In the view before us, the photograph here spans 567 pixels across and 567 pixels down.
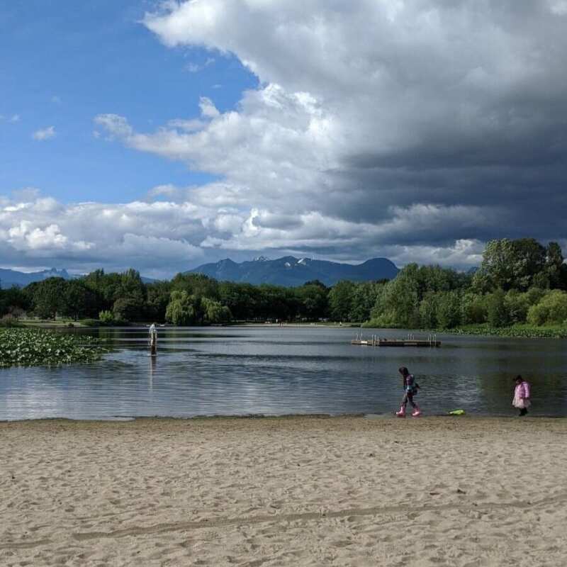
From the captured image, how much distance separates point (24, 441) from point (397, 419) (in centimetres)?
1258

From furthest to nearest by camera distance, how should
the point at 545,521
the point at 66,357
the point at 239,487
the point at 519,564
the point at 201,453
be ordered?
the point at 66,357, the point at 201,453, the point at 239,487, the point at 545,521, the point at 519,564

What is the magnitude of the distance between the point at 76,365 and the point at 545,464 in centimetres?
4064

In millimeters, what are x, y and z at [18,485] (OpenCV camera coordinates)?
(-4696, 3590, 11430)

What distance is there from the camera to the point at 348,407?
92.0 ft

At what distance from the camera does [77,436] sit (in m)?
18.1

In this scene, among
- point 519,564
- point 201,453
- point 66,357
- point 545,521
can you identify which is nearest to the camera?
point 519,564

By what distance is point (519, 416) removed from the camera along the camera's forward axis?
83.7 ft

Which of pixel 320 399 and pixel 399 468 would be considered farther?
pixel 320 399

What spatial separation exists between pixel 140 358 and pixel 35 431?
38540mm

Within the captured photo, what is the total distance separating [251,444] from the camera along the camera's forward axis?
16.4 metres

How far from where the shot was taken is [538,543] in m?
8.58

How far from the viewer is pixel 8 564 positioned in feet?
25.5

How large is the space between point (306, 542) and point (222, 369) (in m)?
39.8

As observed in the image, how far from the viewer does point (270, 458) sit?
46.4ft

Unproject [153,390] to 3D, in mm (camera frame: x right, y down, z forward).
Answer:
(-6857, 5661, 33969)

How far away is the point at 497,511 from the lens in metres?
9.99

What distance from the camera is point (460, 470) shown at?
12.8m

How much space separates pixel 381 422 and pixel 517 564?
1449cm

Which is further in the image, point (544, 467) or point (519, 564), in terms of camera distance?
point (544, 467)

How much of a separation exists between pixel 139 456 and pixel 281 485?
4.25 meters

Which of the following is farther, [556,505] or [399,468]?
[399,468]

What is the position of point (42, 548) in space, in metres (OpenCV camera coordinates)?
(-3.11, 3.42, 8.33)
